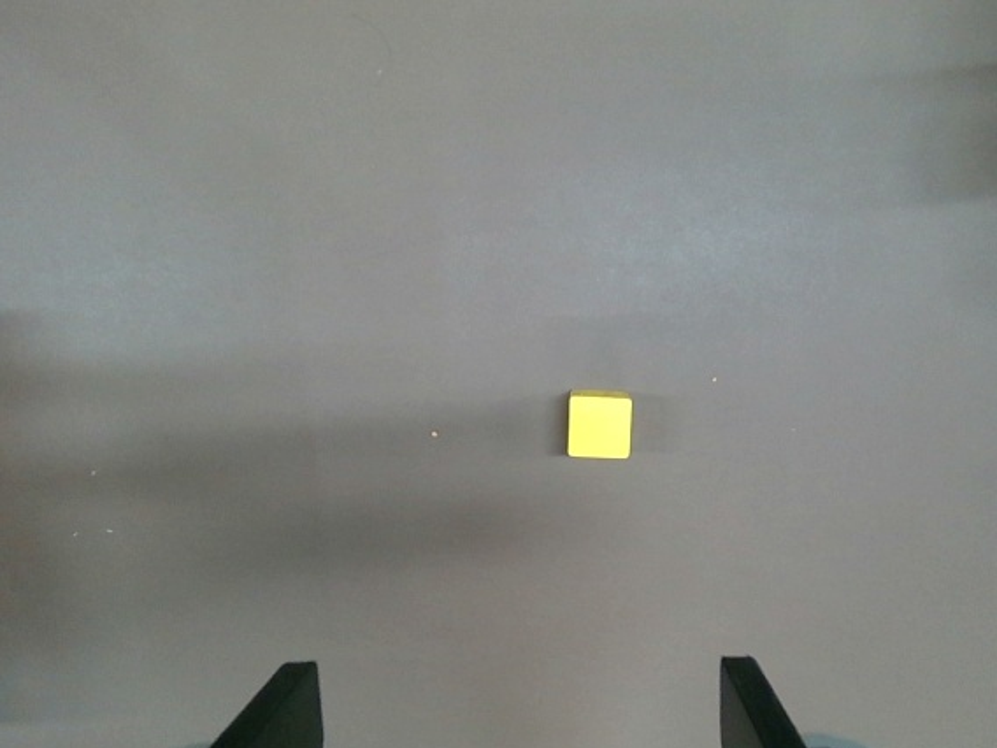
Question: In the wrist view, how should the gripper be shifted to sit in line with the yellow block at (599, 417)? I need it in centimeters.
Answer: right: 4 cm, then up: 2 cm

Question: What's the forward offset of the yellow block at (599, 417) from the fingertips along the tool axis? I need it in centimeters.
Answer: 38 cm

